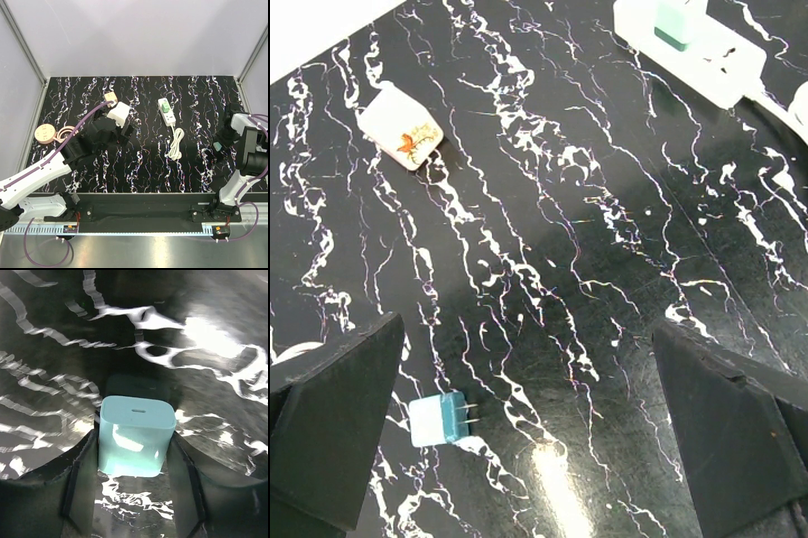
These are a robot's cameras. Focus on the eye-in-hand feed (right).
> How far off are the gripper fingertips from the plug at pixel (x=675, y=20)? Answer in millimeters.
362mm
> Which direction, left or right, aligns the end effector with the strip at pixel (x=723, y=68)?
right
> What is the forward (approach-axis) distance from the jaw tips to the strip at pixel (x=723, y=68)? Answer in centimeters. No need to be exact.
32cm
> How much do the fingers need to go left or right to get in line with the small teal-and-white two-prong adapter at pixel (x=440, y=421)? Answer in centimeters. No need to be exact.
left by 8cm
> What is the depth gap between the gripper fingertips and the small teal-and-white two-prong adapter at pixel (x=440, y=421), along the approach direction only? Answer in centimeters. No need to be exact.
6cm
